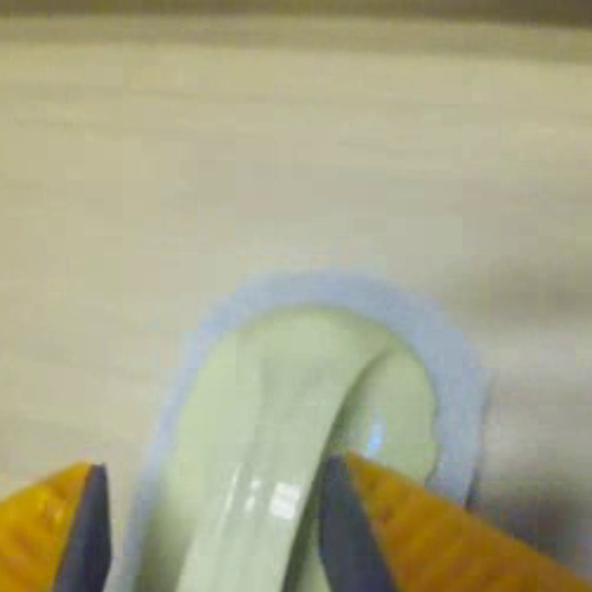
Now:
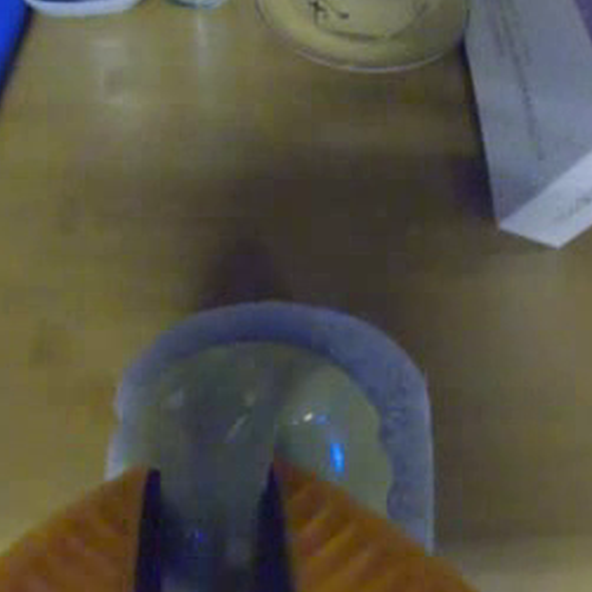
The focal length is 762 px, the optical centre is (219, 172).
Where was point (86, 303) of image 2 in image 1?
out of view
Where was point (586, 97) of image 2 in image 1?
out of view
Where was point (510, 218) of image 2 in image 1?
out of view
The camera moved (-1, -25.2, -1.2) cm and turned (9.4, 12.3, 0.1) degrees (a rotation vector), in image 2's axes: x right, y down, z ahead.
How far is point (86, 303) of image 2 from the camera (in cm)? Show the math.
Match in image 1: out of view, so can't triangulate
Depth by eye ≈ 24.4 cm
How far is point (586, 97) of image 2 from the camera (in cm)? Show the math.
Match in image 1: out of view, so can't triangulate
Depth by eye ≈ 21.7 cm
